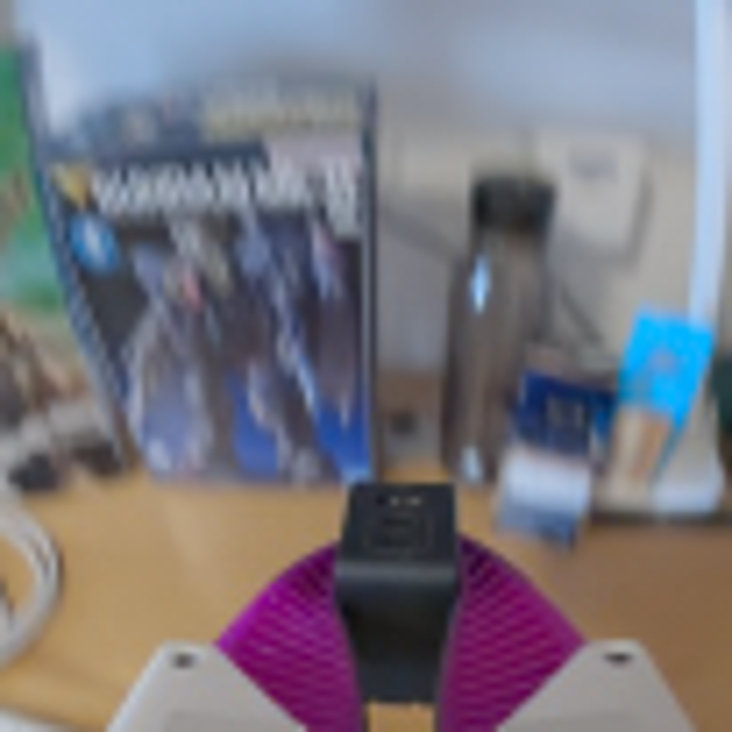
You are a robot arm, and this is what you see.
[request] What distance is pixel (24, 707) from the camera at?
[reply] around 34.1 centimetres
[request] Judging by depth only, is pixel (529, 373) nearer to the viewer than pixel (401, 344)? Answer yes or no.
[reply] yes
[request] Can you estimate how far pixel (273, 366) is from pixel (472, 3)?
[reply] around 30.5 centimetres
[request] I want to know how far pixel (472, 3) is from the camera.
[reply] around 40.5 centimetres
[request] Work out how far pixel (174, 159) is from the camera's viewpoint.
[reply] around 30.4 centimetres
